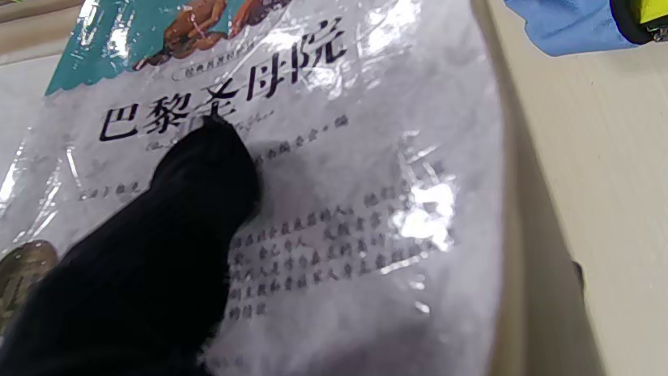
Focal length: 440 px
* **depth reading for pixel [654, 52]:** 13.1 inches
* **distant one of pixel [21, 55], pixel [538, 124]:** Pixel [21, 55]
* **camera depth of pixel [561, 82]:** 17.4 inches
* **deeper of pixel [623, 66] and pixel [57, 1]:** Pixel [57, 1]
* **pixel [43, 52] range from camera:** 24.0 inches
